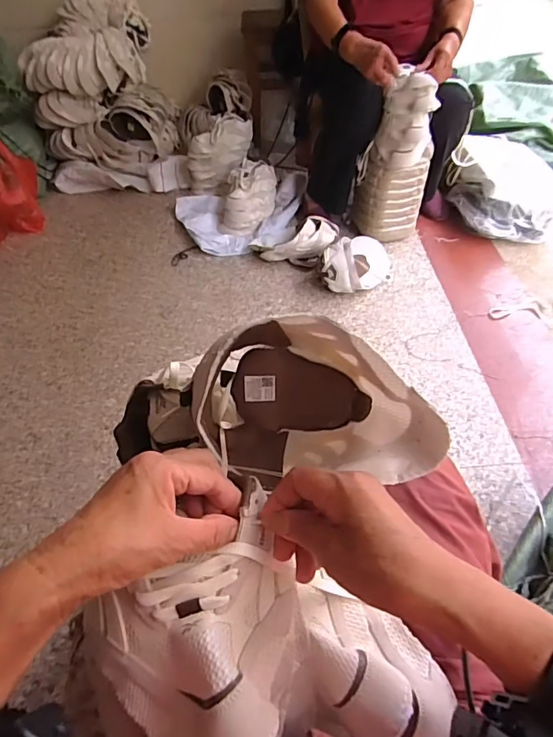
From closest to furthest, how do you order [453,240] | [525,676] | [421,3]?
[525,676]
[421,3]
[453,240]

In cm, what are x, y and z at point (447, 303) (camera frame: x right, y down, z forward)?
(46.6, -17.7, 128.9)

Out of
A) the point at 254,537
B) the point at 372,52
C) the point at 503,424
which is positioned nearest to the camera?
the point at 254,537

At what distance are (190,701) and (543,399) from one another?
103.0cm

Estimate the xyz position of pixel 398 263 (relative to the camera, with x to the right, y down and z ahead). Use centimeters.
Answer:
(36.2, -31.4, 140.8)

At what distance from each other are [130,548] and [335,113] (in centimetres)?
138.0

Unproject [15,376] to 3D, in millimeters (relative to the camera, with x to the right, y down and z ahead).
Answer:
(-628, 20, 1141)

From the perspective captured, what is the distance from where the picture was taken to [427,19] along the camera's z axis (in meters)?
1.30

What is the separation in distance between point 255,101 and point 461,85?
0.86m

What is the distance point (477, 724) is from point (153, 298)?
1226mm

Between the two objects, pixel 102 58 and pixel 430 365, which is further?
pixel 102 58

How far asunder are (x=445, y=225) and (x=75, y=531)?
1.55 meters

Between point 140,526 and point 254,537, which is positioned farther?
point 254,537

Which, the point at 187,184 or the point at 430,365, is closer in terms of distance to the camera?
the point at 430,365

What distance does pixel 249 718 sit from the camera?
260mm

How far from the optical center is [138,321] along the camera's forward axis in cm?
126.2

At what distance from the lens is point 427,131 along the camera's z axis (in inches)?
48.12

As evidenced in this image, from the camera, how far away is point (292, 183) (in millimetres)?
1586

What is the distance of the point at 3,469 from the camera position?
38.62 inches

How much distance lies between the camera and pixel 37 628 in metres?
0.25

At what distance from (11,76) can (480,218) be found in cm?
154.2

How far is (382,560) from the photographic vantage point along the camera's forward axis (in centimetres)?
26.1

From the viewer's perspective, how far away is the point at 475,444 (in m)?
1.00
